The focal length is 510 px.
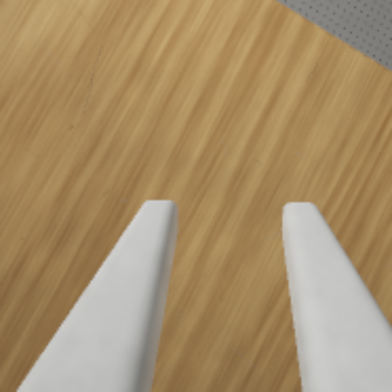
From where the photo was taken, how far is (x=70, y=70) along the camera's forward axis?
9.89 inches

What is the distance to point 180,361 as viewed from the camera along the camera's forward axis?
0.915ft

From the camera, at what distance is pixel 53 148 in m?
0.255

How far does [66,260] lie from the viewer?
26.4cm

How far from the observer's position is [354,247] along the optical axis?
285mm

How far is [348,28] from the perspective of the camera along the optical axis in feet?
3.160

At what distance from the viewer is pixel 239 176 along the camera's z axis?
270 mm
